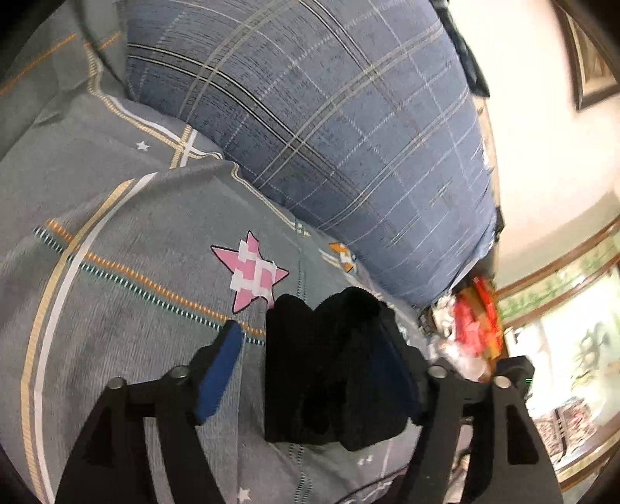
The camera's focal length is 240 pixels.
the large blue plaid pillow near [329, 128] depth (from camera):
0.305 m.
point [222, 99] depth (from camera):
0.234 m.
point [280, 114] depth (from camera):
0.272 m.
point [397, 71] depth (from camera):
0.261 m.
